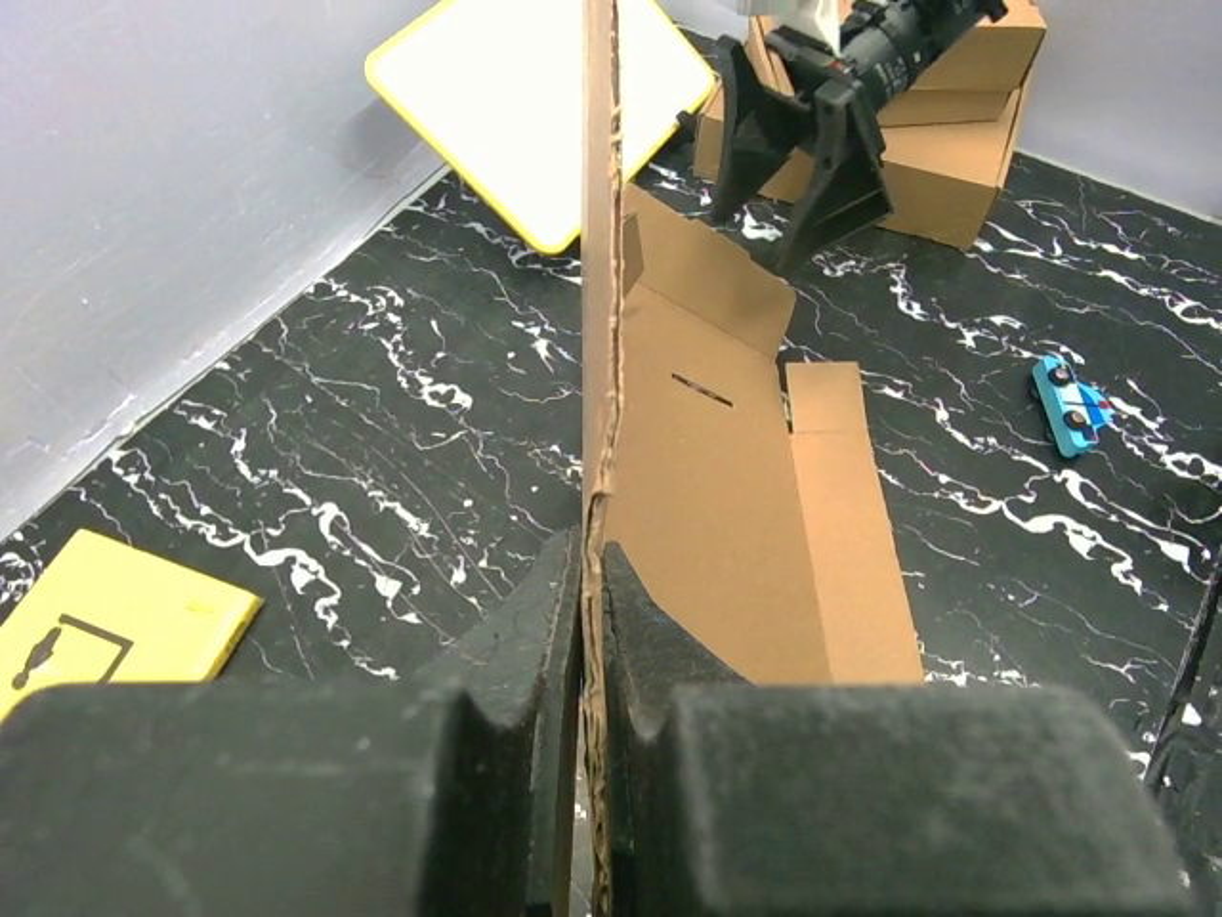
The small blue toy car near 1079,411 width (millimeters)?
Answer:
44mm.
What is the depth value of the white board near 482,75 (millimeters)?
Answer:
622mm.
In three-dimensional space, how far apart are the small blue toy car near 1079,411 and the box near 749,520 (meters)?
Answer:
0.274m.
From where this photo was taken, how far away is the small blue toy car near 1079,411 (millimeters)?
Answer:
539mm.
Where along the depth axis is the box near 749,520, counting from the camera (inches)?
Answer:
18.6in.
